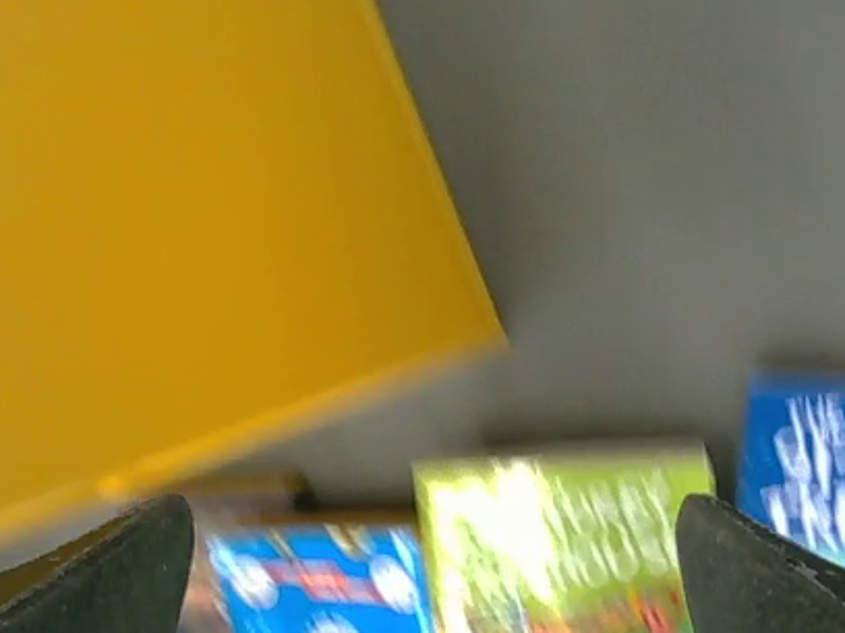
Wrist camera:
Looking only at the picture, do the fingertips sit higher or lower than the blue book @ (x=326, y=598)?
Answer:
higher
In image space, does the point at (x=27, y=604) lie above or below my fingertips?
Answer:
below
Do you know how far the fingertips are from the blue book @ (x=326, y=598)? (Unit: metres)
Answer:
0.296
